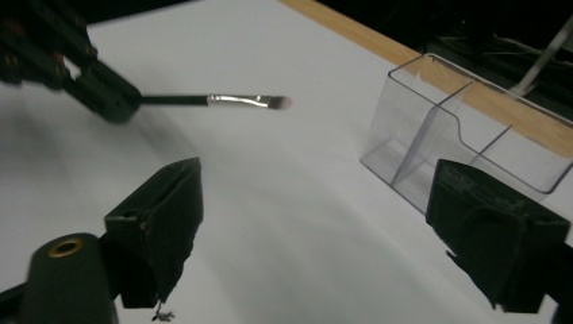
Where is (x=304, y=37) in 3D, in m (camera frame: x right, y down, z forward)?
(0.030, -0.199, 0.468)

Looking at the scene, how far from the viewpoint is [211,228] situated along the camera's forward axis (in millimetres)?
246

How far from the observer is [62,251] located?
0.058m

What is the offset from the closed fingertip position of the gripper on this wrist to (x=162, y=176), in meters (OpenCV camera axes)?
(-0.042, -0.003, -0.034)

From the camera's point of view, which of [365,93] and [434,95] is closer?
[434,95]

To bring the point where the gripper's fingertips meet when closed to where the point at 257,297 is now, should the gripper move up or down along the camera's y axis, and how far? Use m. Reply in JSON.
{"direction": "down", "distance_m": 0.092}

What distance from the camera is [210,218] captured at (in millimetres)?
253

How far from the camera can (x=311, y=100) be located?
14.32 inches

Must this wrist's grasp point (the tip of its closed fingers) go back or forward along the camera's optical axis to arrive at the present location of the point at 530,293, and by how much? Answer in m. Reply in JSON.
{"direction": "back", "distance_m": 0.048}

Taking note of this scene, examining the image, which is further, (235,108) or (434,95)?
(235,108)

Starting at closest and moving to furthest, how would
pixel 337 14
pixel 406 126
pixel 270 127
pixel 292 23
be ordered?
pixel 406 126
pixel 270 127
pixel 292 23
pixel 337 14

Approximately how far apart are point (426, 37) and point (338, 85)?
1730 mm

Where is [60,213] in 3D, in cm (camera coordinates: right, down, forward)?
(-19.3, 4.5, 24.9)

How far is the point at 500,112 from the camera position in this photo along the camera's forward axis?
0.232 meters

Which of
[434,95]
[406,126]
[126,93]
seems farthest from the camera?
[434,95]

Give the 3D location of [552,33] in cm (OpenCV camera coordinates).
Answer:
(153.6, -74.4, 169.0)

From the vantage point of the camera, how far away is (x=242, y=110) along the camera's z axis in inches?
13.68

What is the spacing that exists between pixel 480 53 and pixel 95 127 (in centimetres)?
208.0

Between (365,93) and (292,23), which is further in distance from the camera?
(292,23)

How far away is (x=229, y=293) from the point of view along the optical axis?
8.41 inches

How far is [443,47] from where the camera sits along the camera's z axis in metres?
1.784

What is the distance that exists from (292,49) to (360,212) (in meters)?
0.286

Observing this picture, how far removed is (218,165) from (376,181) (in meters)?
0.156

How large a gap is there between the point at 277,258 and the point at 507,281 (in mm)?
183

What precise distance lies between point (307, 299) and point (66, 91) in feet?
0.710

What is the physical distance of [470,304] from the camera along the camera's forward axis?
0.701 feet

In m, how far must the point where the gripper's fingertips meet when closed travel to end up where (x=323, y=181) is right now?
0.173
